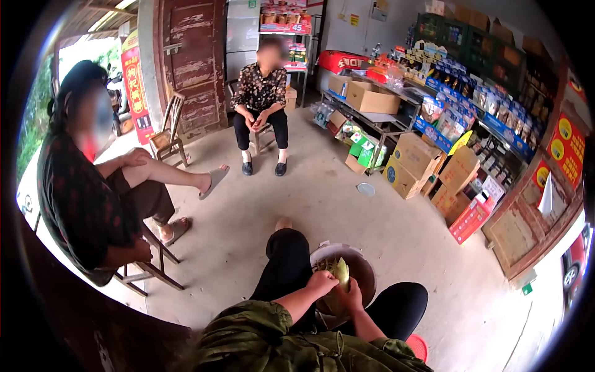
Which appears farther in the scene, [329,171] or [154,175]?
[329,171]

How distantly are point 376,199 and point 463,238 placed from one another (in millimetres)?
967

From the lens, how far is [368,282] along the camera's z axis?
0.730 m

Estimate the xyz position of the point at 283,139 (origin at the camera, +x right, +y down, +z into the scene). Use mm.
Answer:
(-196, -325, 1484)

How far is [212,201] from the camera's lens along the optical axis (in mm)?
1248

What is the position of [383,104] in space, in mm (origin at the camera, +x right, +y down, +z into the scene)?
(693, -705, 1575)

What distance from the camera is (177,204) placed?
1.178 meters

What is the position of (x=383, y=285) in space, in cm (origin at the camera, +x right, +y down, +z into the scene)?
(45.6, 63.3, 96.9)

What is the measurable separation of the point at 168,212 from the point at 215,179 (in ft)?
1.139

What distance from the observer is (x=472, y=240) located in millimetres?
1306

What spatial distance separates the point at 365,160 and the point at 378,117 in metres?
0.426

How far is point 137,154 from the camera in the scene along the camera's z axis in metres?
0.575

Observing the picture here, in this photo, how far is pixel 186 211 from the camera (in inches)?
45.35

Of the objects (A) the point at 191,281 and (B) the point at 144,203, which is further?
(A) the point at 191,281

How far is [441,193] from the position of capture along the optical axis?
1502mm

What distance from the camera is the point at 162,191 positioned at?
2.458 feet

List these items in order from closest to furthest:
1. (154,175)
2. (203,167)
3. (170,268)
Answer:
(154,175) < (170,268) < (203,167)

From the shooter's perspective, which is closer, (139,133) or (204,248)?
(204,248)

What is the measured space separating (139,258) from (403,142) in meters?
1.864

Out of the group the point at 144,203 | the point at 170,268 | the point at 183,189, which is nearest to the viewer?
the point at 144,203

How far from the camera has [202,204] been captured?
1207 millimetres

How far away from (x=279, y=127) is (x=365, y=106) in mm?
799

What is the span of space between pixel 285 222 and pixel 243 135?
71.6 cm
